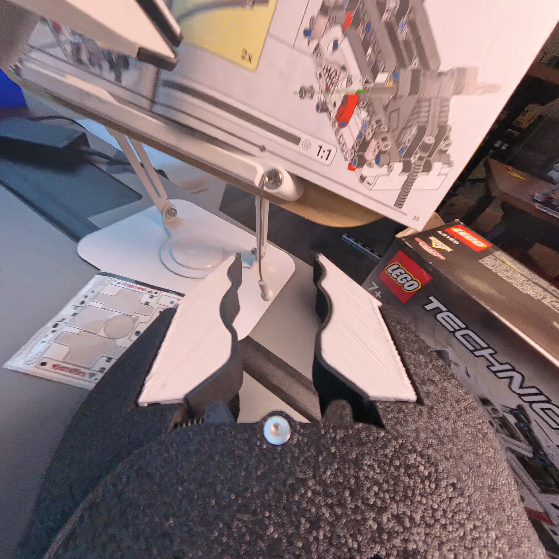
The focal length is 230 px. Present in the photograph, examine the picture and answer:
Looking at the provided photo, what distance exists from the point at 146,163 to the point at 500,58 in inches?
10.94

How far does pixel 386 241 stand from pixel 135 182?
177.2 centimetres

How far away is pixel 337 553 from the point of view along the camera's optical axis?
3.7 centimetres

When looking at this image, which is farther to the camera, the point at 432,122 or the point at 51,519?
the point at 432,122

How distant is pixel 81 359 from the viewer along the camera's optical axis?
0.634 feet

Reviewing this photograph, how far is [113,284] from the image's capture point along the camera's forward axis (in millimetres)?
242

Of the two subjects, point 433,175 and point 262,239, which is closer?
point 433,175

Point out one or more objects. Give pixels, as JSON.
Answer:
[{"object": "dangling page-holder wire", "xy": [261, 242]}]

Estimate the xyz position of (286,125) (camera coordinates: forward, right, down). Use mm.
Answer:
(125, 4, -82)

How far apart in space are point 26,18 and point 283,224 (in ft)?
5.168

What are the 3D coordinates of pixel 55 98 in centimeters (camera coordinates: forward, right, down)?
(17.4, -16.6, -13.4)

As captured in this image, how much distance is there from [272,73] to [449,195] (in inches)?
66.21

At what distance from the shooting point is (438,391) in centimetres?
6.4

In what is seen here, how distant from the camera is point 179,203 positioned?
0.362 meters

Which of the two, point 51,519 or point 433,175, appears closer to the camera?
point 51,519

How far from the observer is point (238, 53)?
0.407 feet

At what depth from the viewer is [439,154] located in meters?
0.109

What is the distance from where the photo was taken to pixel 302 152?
0.412 ft
